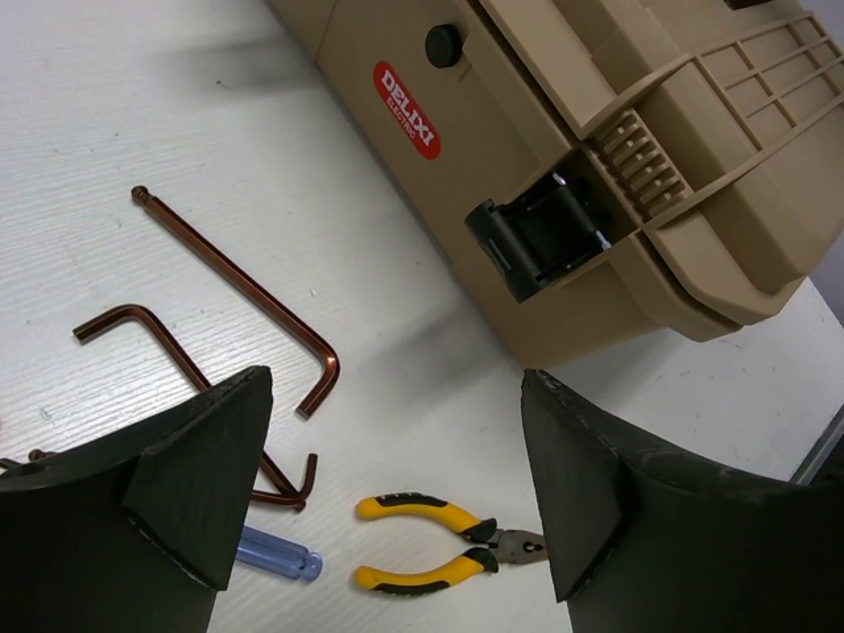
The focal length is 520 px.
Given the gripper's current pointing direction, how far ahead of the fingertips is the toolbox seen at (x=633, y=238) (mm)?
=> The toolbox seen at (x=633, y=238): 104 millimetres.
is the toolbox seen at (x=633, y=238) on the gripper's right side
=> yes
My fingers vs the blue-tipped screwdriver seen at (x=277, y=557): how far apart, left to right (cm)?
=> 7 centimetres left, roughly.
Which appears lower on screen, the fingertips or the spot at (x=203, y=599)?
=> In the photo, the spot at (x=203, y=599) appears lower than the fingertips.
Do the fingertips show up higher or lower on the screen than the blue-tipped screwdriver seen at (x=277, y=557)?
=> In the image, the fingertips appear higher than the blue-tipped screwdriver seen at (x=277, y=557).
